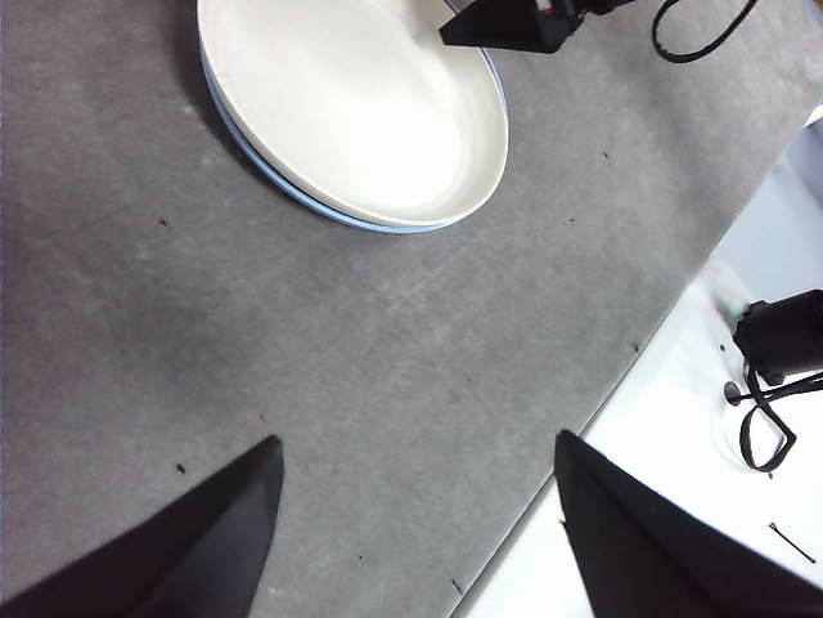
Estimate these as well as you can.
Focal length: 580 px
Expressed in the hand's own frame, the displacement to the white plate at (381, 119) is 0.027 m to the left, 0.054 m up and 0.293 m forward.
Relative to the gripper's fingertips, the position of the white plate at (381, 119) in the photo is higher.
